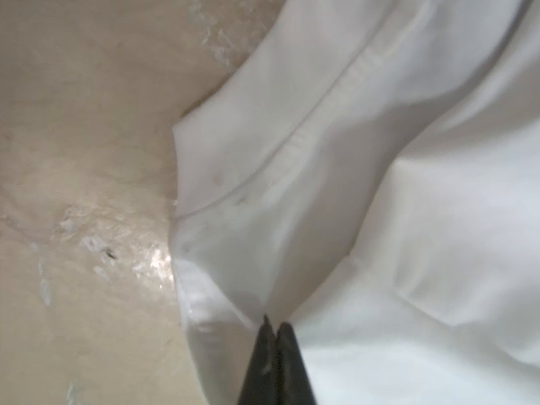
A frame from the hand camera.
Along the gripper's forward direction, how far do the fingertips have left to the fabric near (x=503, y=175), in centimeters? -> About 1.2 centimeters.
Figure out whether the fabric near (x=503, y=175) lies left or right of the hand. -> Right, that's it.
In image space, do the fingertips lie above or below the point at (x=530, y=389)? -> In the photo, the fingertips are above the point at (x=530, y=389).
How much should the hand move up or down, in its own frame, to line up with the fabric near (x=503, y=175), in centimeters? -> You'd move 4.5 centimeters up.
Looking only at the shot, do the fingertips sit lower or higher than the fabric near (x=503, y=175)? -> In the shot, the fingertips appear lower than the fabric near (x=503, y=175).
